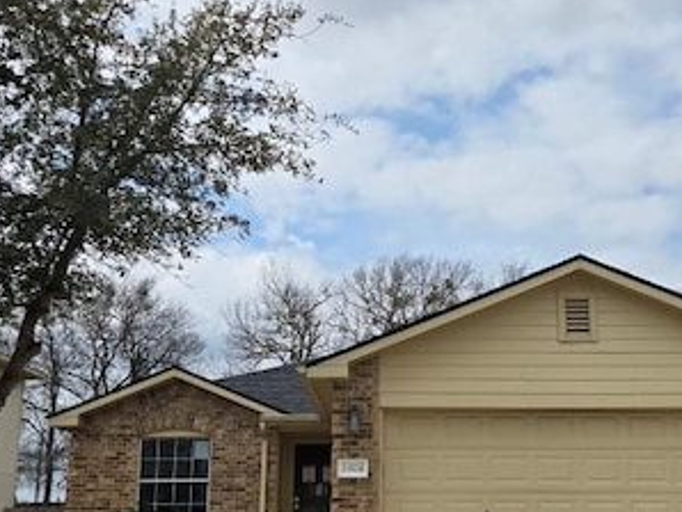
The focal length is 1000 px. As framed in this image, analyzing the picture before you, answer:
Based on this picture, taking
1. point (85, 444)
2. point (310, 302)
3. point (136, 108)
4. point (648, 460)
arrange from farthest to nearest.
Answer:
point (310, 302)
point (85, 444)
point (648, 460)
point (136, 108)

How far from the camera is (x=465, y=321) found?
12.3m

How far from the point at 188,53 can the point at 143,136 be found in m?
0.82

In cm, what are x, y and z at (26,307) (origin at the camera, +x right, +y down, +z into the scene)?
(-262, 45, 874)

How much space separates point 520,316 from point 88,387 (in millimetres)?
31358

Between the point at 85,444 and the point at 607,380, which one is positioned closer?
the point at 607,380

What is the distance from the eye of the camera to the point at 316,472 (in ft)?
60.7

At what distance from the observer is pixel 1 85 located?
28.3ft

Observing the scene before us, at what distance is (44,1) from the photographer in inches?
336

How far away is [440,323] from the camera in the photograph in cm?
1211

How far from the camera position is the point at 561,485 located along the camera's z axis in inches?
463

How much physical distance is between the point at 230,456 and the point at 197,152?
9621mm

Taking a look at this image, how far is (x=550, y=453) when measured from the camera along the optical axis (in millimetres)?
11874

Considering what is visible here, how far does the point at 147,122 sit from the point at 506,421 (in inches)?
235

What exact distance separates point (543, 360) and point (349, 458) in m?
2.66

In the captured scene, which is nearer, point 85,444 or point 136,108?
point 136,108

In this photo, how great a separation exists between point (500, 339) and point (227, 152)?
16.0ft

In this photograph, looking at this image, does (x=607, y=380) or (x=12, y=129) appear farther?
(x=607, y=380)

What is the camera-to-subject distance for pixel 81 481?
56.8 ft

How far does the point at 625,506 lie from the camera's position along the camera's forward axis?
38.0 ft

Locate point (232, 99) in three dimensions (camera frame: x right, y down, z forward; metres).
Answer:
(-0.92, -1.34, 8.91)

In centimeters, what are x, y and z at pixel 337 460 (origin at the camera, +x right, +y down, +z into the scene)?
(-3, 243, 1179)

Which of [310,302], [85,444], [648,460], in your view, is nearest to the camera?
[648,460]
